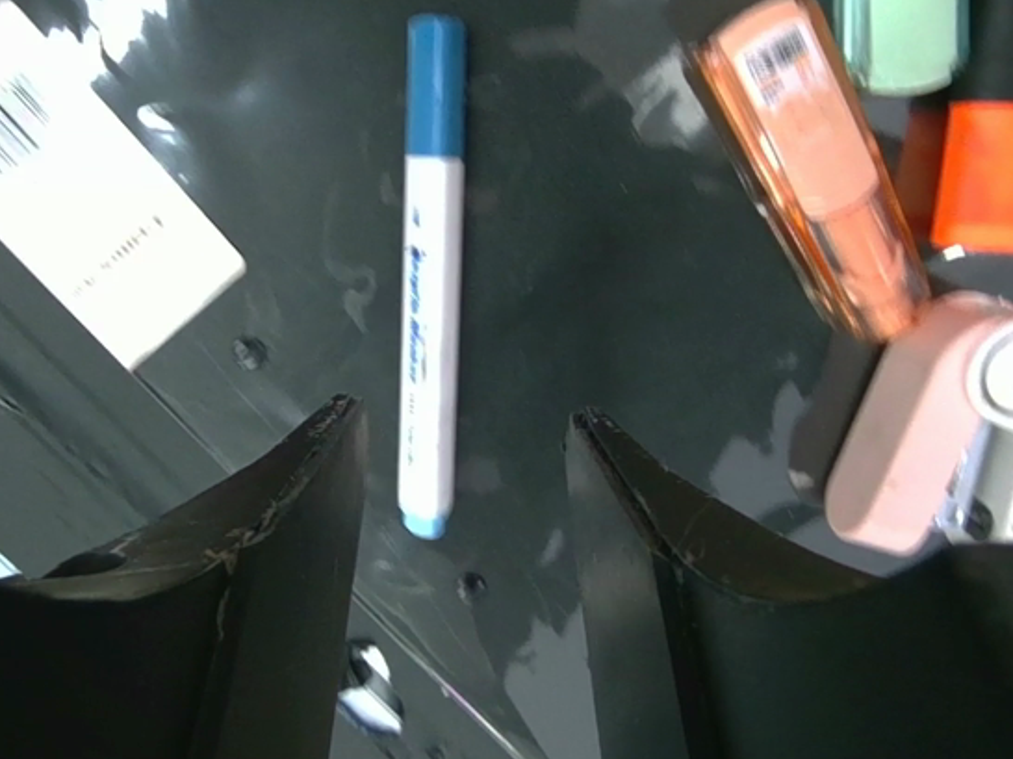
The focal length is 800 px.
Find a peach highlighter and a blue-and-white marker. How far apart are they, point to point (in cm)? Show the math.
Peach highlighter: at (802, 166), depth ≈ 18.0 cm
Blue-and-white marker: at (431, 277), depth ≈ 18.9 cm
Difference in the image plane ≈ 8.8 cm
Depth difference = 18.9 - 18.0 = 0.9 cm
Straight-line distance = √(difference in the image plane² + depth difference²) = √(8.8² + 0.9²) = 8.8 cm
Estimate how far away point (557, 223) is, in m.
0.199
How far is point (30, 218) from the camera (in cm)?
19.2
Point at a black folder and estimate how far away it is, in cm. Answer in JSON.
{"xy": [616, 295], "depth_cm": 20.4}
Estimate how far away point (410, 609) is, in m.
0.224
